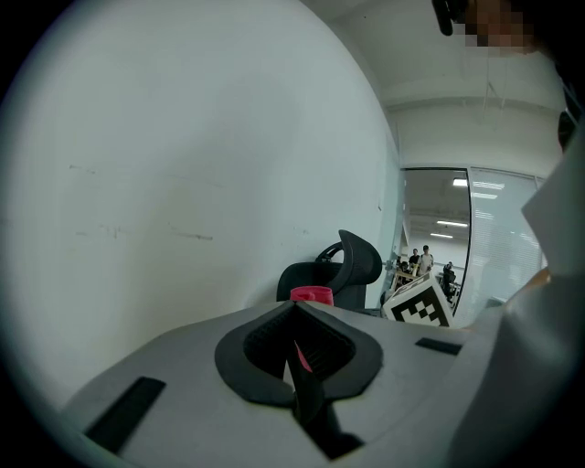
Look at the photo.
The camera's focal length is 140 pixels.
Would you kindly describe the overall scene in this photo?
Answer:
This is a wide, fisheye view of an indoor room with plain pale walls, with part of the gripper in the foreground. A dark chair and a reddish-pink object can be seen beyond it, along with a black-and-white patterned marker. Through an opening beside some glass, a few people are visible in a lit space further back.
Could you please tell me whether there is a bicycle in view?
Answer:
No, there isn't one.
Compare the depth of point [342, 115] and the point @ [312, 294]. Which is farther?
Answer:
point [342, 115]
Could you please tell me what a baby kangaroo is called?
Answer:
A joey.
